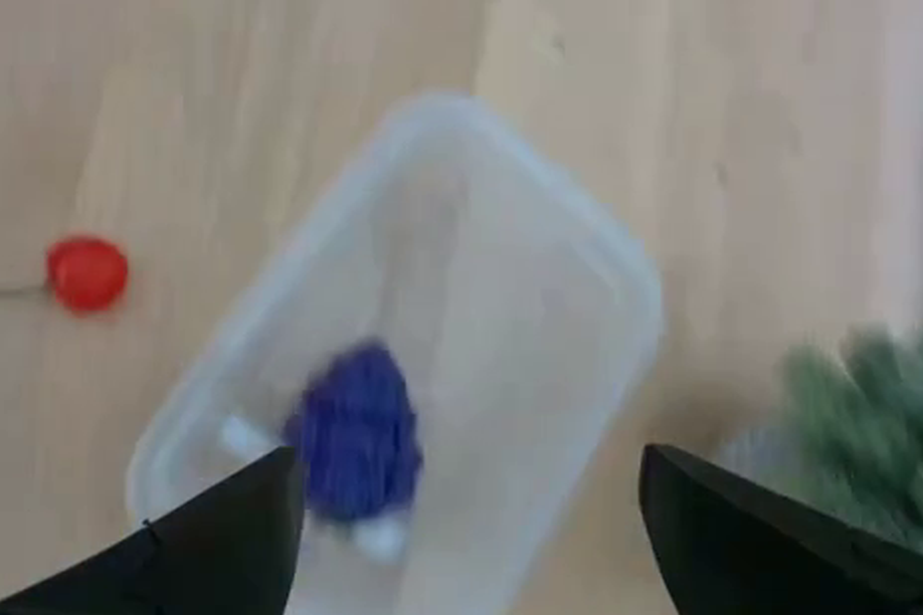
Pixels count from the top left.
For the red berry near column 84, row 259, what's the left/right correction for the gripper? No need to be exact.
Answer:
5 inches to the left
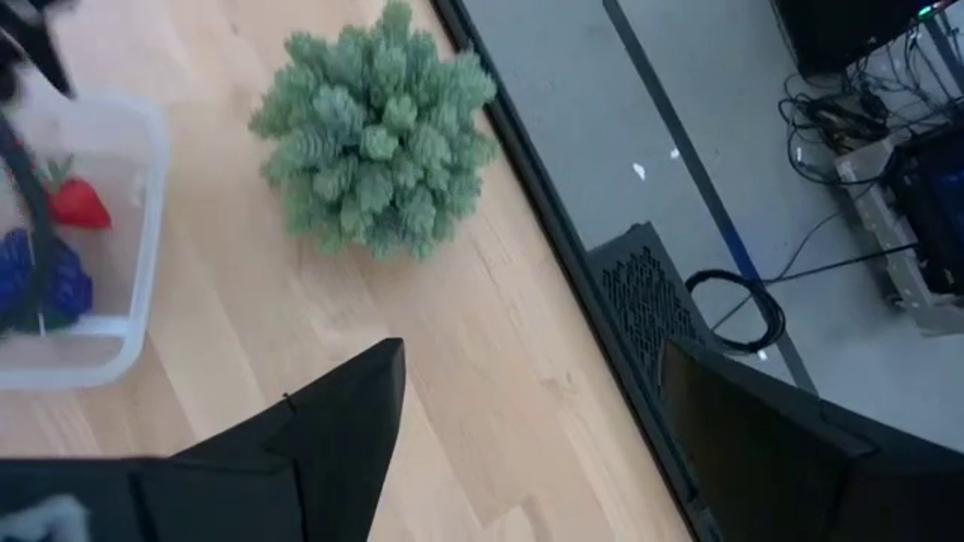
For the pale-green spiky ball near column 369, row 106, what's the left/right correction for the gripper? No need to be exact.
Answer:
3 inches to the left
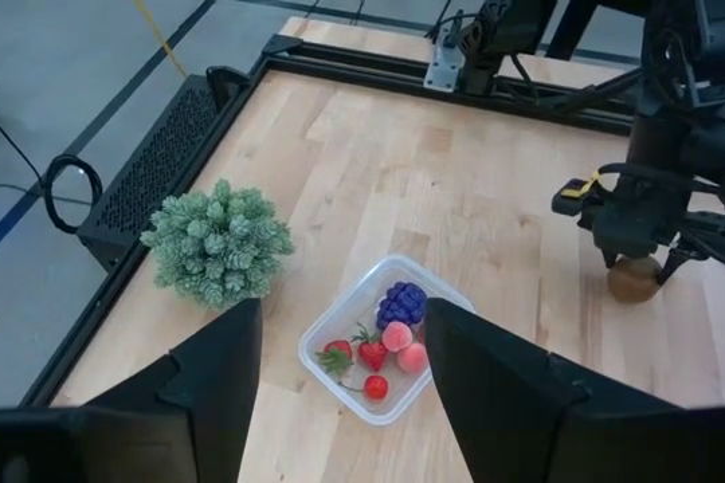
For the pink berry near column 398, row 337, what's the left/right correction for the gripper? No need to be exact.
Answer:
3 inches to the right
